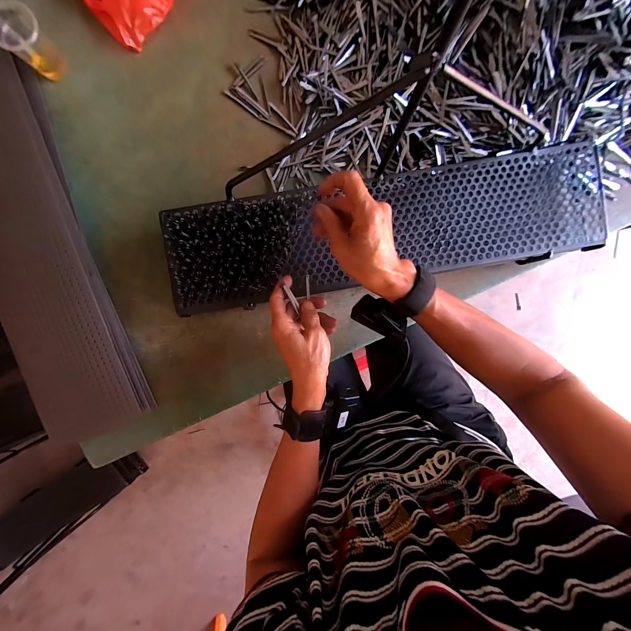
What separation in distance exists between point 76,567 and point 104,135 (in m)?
1.385

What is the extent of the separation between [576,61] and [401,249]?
352 mm

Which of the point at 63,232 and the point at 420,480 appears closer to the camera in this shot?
the point at 420,480

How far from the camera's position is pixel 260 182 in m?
0.427

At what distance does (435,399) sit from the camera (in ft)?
1.463

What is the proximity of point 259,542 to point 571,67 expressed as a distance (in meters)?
0.728

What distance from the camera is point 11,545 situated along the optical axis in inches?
31.98

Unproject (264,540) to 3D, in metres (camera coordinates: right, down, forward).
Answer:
(-0.057, 0.247, 0.293)

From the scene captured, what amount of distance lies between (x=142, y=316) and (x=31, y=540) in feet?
3.283

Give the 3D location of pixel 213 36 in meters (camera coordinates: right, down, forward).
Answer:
(-0.163, -0.448, 0.426)

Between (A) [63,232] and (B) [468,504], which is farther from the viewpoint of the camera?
(A) [63,232]

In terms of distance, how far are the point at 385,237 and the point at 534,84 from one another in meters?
0.351

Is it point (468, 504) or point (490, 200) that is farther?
point (490, 200)

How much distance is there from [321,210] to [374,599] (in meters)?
0.328

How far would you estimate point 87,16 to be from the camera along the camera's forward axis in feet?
1.394

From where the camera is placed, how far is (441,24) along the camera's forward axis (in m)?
0.360

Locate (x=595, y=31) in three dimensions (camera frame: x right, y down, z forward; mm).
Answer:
(373, -378, 355)

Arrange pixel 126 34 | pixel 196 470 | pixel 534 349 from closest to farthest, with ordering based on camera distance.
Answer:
pixel 534 349 → pixel 126 34 → pixel 196 470

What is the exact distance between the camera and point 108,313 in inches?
15.88

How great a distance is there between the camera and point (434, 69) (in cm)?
20.7

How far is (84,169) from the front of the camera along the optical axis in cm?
42.4

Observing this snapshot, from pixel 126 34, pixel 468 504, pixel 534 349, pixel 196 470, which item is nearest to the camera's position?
pixel 468 504

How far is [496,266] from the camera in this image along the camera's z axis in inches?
16.74
